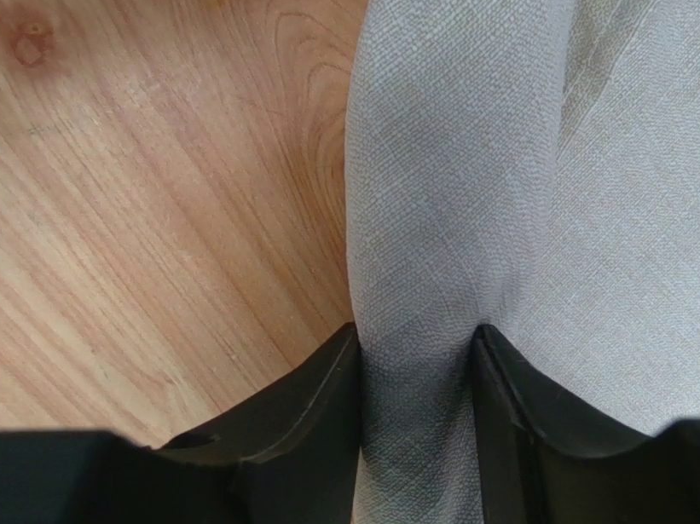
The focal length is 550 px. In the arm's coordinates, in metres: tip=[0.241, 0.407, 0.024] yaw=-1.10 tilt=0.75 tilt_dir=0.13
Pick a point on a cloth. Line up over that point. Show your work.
Cloth: at (657, 168)
Where the gripper would land: (415, 337)
Error right in the picture ≈ 0.080 m
Error up in the picture ≈ 0.045 m
Picture right, in the arm's axes = (cos(yaw), sin(yaw)) = (cos(-1.10), sin(-1.10)) = (0.454, -0.891)
Picture up, in the arm's axes = (-sin(yaw), cos(yaw)) = (0.891, 0.454)
Move = error right · picture right + error up · picture up = 0.080 · (0.454, -0.891) + 0.045 · (0.891, 0.454) = (0.076, -0.051) m
Target = tip + move = (0.241, 0.407) + (0.076, -0.051) = (0.317, 0.356) m
Distance to move = √(0.076² + (-0.051)²) = 0.092 m
Lined up before the move (within 0.02 m)? 0.092 ≥ 0.02, so no
